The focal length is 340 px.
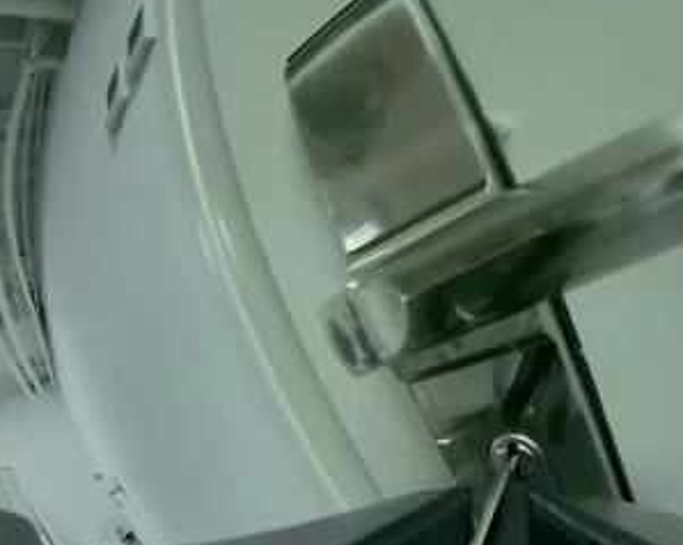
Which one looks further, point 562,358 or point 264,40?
point 264,40

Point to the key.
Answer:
(487, 514)

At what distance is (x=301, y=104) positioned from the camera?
161 millimetres

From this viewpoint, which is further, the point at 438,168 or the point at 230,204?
the point at 230,204

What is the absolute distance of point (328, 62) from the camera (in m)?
0.150

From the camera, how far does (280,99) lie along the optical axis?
7.42 inches

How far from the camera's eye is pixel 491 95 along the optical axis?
11.2cm

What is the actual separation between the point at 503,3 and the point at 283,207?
0.449 feet

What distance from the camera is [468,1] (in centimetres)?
11.4

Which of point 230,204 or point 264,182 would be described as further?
point 230,204

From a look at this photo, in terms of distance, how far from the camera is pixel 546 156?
102 millimetres

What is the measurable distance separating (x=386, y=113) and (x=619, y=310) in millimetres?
113

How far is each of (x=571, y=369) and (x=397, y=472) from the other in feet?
0.377

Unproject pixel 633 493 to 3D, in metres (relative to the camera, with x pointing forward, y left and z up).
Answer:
(0.087, -0.109, -0.090)

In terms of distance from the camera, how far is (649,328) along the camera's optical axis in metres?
0.082

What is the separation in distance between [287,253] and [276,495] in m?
0.332

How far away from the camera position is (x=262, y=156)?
0.661 feet

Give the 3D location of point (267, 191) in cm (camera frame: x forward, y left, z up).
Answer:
(20.1, 4.1, 4.3)
